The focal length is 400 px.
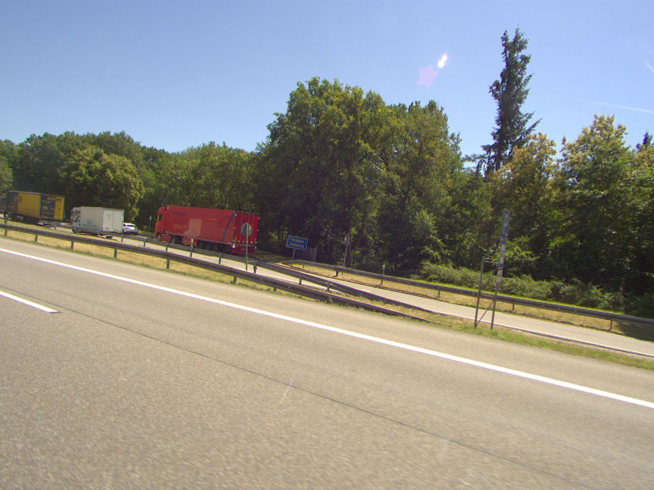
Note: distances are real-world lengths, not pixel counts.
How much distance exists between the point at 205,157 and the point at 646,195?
156ft

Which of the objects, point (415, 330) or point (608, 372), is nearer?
point (608, 372)

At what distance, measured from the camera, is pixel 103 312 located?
24.0ft

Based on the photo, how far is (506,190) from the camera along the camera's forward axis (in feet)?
133

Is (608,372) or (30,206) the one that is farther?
(30,206)

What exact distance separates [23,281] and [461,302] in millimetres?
18915

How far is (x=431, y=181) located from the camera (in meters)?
39.9

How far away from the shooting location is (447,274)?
33139 mm

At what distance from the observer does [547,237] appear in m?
37.9

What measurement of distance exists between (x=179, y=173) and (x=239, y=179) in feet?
42.7

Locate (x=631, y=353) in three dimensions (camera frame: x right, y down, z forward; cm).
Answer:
(884, 304, 1128)

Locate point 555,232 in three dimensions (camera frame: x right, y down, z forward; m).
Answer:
(18.39, -0.92, 31.76)

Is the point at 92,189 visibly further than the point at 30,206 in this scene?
Yes

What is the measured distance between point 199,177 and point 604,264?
46995mm

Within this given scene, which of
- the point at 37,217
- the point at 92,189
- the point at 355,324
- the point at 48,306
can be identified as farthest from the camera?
the point at 92,189

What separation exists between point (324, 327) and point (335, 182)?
33708 millimetres

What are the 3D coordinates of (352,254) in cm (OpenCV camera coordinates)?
(335, 120, 5086)

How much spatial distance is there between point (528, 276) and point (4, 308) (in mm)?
33366

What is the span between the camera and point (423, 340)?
8.44 m

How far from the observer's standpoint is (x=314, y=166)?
135ft

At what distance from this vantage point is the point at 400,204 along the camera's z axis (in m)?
41.5

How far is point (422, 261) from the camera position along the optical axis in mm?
35246

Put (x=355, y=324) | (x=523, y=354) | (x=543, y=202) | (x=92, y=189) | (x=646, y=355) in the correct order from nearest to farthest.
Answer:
(x=523, y=354) < (x=355, y=324) < (x=646, y=355) < (x=543, y=202) < (x=92, y=189)
